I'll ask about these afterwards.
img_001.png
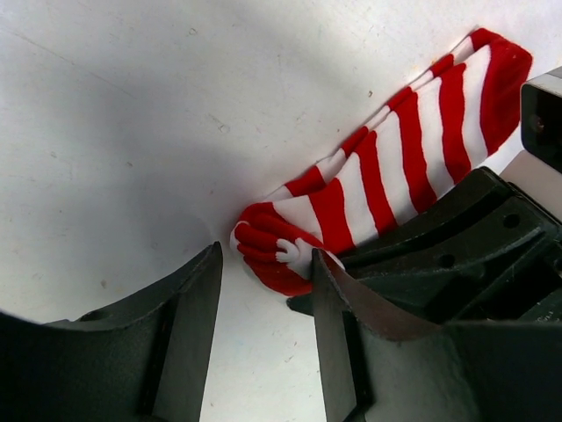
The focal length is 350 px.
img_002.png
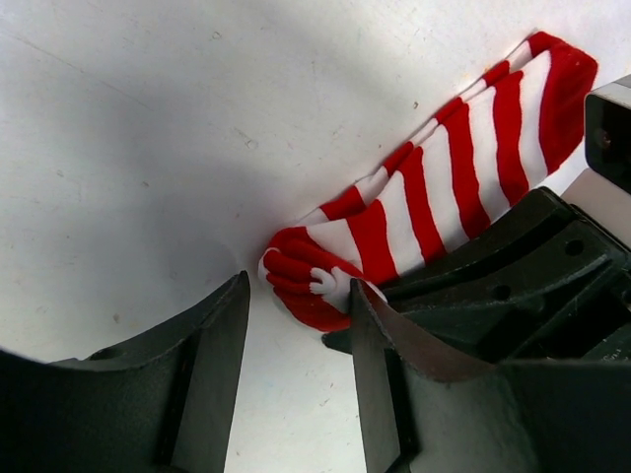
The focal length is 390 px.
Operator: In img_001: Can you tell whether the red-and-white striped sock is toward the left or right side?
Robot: right
